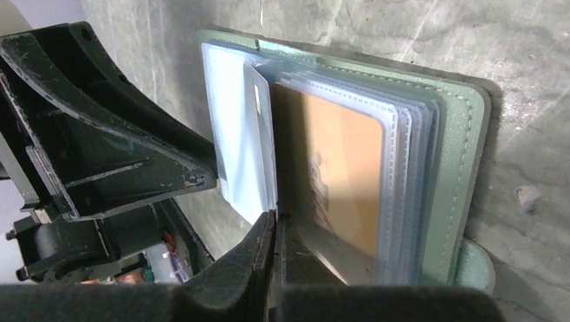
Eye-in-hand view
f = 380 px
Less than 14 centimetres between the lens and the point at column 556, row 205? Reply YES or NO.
YES

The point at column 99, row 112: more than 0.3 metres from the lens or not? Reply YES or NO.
NO

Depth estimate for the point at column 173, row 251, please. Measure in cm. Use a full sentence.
The point at column 173, row 251 is at a depth of 47 centimetres.

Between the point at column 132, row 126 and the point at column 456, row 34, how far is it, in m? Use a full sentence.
The real-world distance between the point at column 456, row 34 and the point at column 132, row 126 is approximately 0.17 metres.

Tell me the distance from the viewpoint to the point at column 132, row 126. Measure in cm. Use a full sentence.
From where the picture was taken, the point at column 132, row 126 is about 20 centimetres away.

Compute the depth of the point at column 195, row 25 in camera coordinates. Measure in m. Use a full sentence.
In camera coordinates, the point at column 195, row 25 has a depth of 0.22 metres.

